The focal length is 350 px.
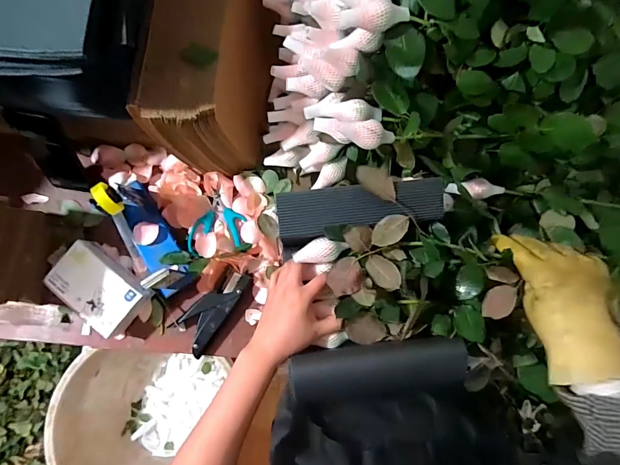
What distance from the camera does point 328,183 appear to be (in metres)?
0.539

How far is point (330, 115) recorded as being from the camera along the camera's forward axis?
46.2 cm

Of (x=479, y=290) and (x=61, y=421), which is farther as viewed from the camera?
(x=61, y=421)

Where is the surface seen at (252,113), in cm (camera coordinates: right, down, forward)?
(-10.3, -21.2, 61.7)

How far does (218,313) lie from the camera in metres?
0.583

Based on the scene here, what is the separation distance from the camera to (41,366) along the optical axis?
1384 mm

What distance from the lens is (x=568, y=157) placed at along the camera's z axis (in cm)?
46.7

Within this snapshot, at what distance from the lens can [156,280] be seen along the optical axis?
0.500 m

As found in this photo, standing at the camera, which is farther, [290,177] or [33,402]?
[33,402]

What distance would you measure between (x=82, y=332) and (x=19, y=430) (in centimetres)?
119.9

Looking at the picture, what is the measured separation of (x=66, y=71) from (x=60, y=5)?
9.59 inches

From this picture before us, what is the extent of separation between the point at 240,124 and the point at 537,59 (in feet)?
1.376

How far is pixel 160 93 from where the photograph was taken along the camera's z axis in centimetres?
44.5

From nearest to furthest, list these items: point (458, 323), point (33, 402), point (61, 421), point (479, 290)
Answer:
point (479, 290)
point (458, 323)
point (61, 421)
point (33, 402)

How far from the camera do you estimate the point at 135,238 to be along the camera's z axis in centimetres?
57.9

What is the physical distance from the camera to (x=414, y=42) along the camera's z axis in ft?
1.298

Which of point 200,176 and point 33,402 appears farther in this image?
point 33,402

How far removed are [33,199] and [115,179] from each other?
6.18 inches

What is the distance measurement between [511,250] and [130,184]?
59.1 cm

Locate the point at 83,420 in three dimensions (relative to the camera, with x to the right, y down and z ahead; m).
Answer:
(-0.721, 0.601, 1.104)

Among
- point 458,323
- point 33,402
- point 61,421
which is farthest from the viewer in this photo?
point 33,402

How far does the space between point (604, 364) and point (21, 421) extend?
5.964 ft

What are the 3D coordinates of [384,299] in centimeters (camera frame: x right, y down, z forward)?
(10.1, 9.1, 47.4)
